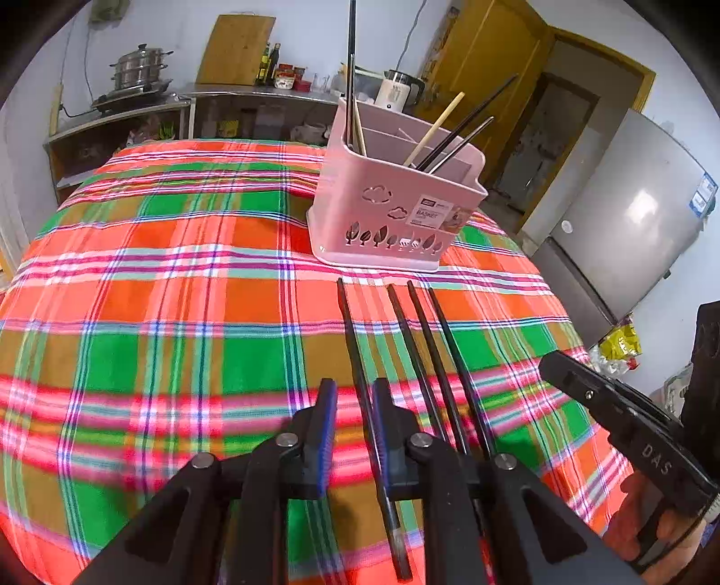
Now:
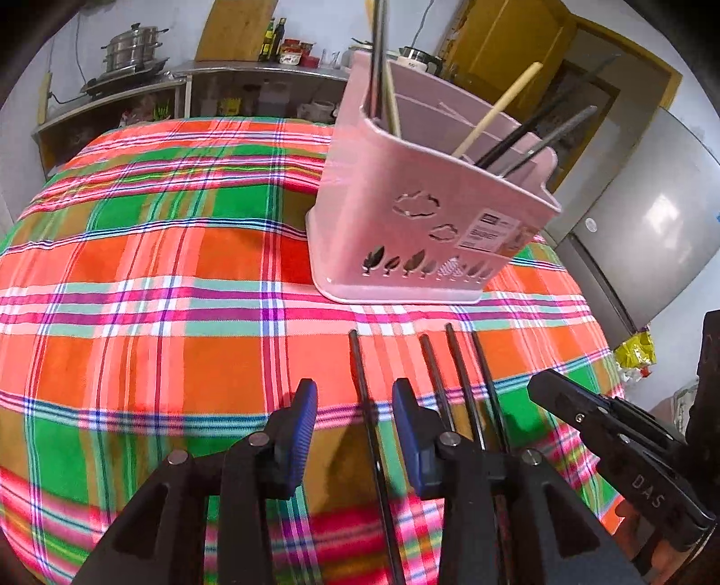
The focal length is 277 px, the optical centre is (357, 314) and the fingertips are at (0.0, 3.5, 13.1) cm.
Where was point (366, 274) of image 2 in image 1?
[347, 244]
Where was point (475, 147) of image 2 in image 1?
[419, 157]
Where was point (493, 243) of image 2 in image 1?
[436, 221]
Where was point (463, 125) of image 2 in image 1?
[411, 144]
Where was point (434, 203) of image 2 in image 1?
[387, 193]
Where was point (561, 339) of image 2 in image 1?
[514, 302]
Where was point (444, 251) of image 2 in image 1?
[400, 227]
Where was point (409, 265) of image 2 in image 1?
[377, 238]
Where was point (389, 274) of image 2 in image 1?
[364, 245]
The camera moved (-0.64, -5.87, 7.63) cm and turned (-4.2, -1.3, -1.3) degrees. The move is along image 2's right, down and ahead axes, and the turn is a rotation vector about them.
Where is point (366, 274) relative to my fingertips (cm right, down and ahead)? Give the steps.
Same point in image 1: (347, 244)
Lens distortion: small
Corrected for the turn = (347, 244) rotated by (4.2, 1.3, 1.3) degrees = (355, 222)
Parallax in y = 222 − 274 = -52 px
Pixels from centre = 222 − 314 = -92 px
Depth = (focal length × move down − pixels from centre × move ahead) ÷ parallax = (277 × (-5.87) − (-92) × 7.63) ÷ (-52) = (-1625.99 − (-701.96)) ÷ (-52) = -924.03 ÷ (-52) = 17.8 cm
Right of the camera = (x − centre x) × depth ÷ focal length = (366 − 357) × 17.8 ÷ 277 = 0.6 cm
Down from the camera = (y − centre y) × depth ÷ focal length = (274 − 314) × 17.8 ÷ 277 = -2.6 cm
Offset = (right, down, depth) − fingertips = (0.6, -2.6, 17.8) − (0.0, 3.5, 13.1) = (0.6, -6.1, 4.7) cm
Between the fingers? no
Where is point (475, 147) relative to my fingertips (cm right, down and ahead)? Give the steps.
Same point in image 1: (419, 157)
Lens distortion: too large to triangulate
Depth by eye ≈ 14.2 cm
Right of the camera ≈ 7.6 cm
Down from the camera ≈ -10.7 cm
Offset = (right, down, depth) − fingertips = (7.6, -10.7, 14.2) − (0.0, 3.5, 13.1) = (7.6, -14.2, 1.1) cm
Between the fingers? no
